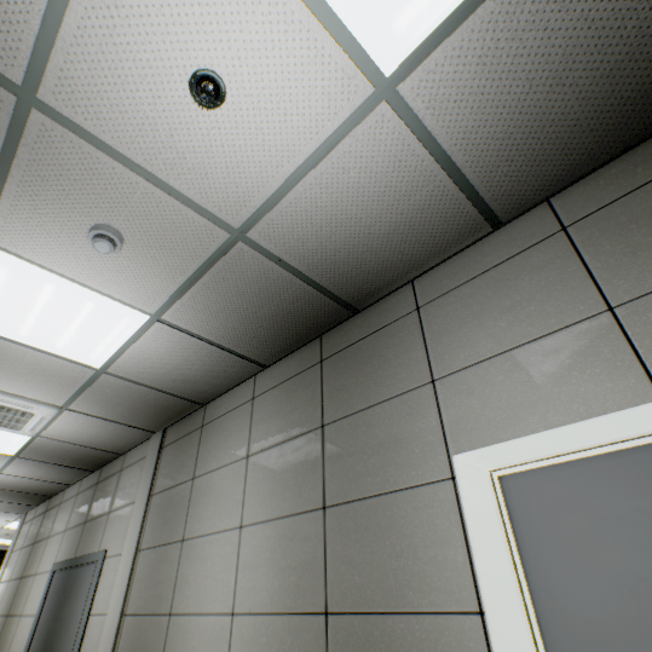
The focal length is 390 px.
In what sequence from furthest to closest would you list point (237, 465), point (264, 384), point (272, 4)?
1. point (264, 384)
2. point (237, 465)
3. point (272, 4)

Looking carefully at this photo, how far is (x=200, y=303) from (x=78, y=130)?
115cm

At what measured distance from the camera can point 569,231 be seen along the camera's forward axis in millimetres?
1839

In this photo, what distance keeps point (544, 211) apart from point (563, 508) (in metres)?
1.38

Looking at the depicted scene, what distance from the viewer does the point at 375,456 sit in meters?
2.08

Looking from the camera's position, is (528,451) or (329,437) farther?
(329,437)

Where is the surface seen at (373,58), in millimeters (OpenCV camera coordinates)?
(173, -989, 1461)

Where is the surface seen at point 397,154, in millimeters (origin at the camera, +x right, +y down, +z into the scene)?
(317, -768, 1761)

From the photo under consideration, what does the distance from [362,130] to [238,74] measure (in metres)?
0.53

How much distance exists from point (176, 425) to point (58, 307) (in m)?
1.98

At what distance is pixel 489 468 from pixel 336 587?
99 cm

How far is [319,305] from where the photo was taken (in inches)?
102

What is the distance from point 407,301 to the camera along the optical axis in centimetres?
240

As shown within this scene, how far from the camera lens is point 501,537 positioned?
1.47 meters

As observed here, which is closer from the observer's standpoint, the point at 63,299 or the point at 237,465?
the point at 63,299

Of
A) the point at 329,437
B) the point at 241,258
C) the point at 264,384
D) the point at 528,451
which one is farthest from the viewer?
the point at 264,384

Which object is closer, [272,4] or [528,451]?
[272,4]

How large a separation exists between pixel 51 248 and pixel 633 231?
112 inches

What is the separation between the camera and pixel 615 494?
4.27 ft

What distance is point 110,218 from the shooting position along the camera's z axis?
78.3 inches

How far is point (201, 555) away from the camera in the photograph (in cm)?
282

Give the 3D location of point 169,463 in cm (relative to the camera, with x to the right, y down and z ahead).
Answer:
(-158, 139, 384)

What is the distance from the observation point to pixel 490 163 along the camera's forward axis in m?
1.81
